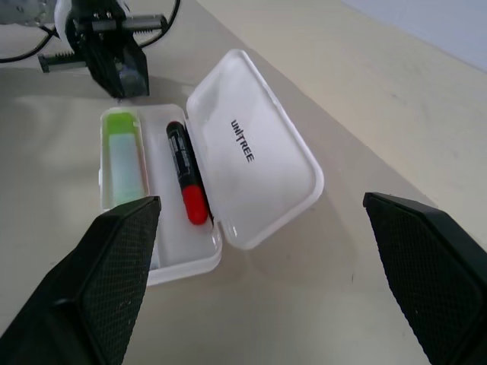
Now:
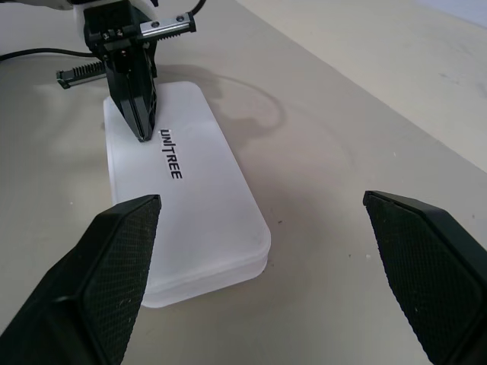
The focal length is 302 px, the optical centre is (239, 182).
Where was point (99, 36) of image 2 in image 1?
moved
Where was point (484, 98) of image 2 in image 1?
[429, 119]
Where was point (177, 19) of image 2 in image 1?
moved
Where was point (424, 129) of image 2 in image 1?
[374, 148]
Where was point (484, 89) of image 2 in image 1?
[430, 110]
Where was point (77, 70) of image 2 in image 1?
moved
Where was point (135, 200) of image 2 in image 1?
on the gripper
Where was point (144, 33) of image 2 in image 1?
moved
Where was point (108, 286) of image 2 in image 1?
on the gripper
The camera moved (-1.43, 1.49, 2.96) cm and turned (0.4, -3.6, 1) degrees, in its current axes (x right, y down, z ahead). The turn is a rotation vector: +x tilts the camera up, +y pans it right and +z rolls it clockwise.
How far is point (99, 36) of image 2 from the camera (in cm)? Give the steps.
Same point in image 1: it moved, so can't triangulate
Estimated depth ≈ 22.3 cm
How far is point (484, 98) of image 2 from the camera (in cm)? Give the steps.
Same point in image 1: (429, 119)
Lens distortion: small
Corrected for the turn = (429, 119) rotated by (-0.4, 3.6, -1) degrees = (455, 115)
Shift in x = 455 - 484 = -29 px
Pixels from centre = 455 - 239 = 216 px
Depth = (focal length × move right - pixels from centre × move ahead) / shift = (302 × (-1.43) - 216 × 2.96) / (-29) = (-431.86 - 639.36) / (-29) = -1071.22 / (-29) = 36.9 cm
